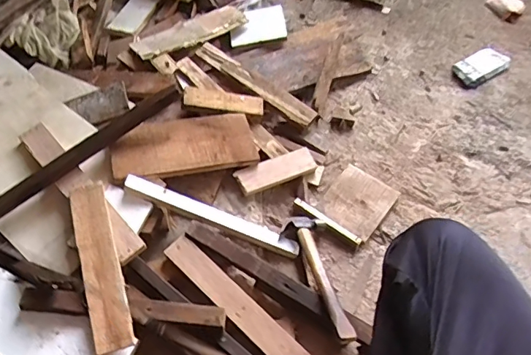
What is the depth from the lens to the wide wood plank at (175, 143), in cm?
92.1
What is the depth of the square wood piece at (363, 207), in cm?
91.5
